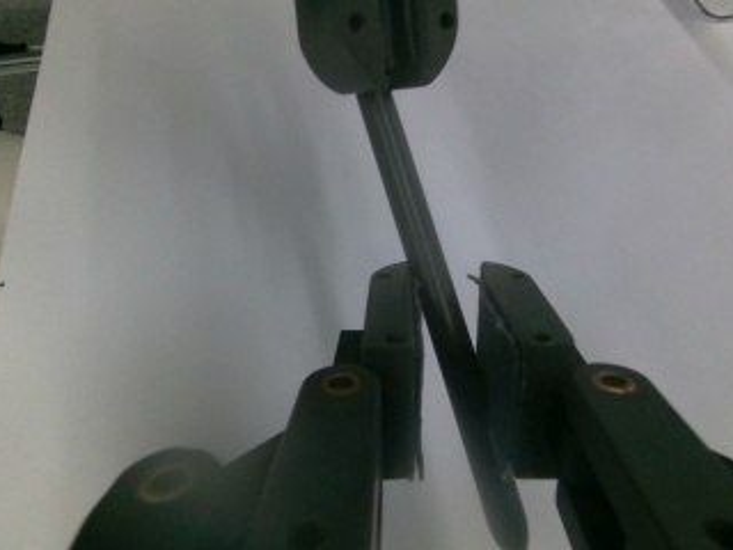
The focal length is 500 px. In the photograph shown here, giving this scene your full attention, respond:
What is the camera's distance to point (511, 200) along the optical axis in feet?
0.634

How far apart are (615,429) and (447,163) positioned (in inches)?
6.28

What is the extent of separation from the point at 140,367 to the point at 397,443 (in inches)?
4.67

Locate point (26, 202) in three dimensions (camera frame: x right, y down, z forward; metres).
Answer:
(-0.129, -0.028, 0.198)

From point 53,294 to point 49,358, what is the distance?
0.024 m

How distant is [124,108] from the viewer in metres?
0.220

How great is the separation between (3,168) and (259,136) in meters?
0.202

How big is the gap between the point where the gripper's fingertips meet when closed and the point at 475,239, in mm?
80

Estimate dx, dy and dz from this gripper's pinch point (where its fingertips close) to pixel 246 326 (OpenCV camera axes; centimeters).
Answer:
(-5.7, 1.1, 6.0)

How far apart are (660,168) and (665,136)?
19 millimetres

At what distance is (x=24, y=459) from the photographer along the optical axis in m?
0.153

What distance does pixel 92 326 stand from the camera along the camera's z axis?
0.173 meters

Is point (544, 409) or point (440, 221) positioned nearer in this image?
point (544, 409)

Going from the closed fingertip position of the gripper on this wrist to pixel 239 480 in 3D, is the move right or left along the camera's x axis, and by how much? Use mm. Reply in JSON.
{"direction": "left", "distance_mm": 32}

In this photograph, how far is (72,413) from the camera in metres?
0.159

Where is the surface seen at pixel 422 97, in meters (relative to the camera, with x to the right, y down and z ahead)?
(0.025, -0.080, 0.221)

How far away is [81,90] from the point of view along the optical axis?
22.6cm

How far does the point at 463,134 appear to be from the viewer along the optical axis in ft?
0.690

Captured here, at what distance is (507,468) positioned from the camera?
0.081 m

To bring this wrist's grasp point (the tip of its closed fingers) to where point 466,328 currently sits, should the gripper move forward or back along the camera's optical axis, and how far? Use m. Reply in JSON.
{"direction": "back", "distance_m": 0.022}

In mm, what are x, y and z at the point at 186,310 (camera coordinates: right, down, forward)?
(-61, 12, 175)

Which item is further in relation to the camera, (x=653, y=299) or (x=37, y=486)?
(x=653, y=299)

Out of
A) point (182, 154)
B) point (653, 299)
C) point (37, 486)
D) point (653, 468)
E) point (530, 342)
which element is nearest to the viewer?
point (653, 468)

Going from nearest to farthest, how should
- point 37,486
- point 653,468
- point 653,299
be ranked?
1. point 653,468
2. point 37,486
3. point 653,299

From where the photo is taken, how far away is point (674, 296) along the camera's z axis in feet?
0.563

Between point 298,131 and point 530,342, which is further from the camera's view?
point 298,131

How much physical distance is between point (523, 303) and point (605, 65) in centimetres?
20.1
